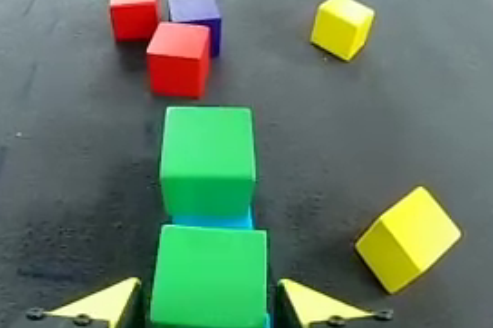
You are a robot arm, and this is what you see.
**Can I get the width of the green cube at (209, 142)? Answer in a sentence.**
From the image, the width of the green cube at (209, 142) is estimated at 1.2in.

